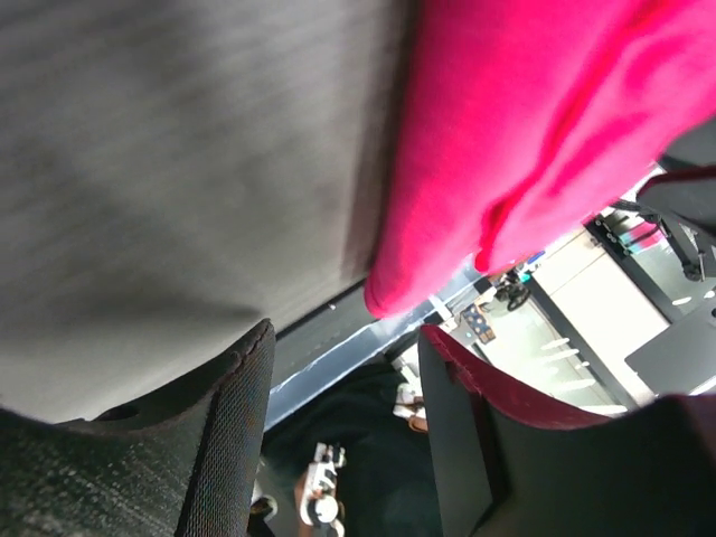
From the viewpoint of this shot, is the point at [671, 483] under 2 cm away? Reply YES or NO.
NO.
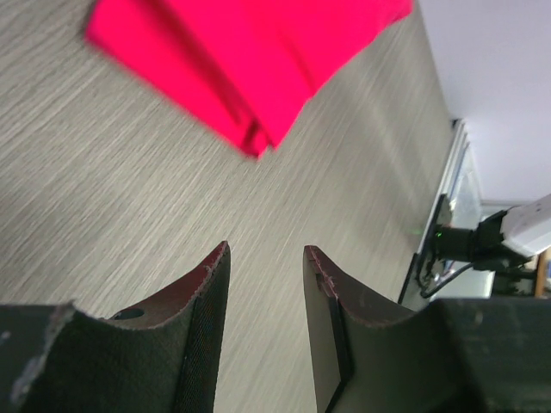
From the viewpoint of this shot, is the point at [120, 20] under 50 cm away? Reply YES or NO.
YES.
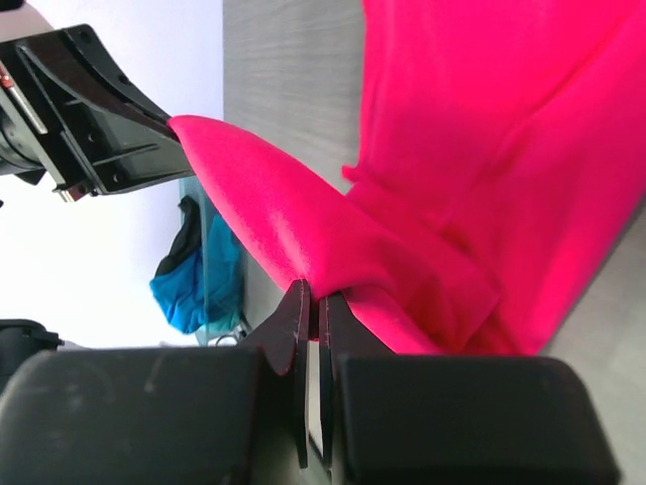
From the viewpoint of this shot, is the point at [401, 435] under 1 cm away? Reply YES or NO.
NO.
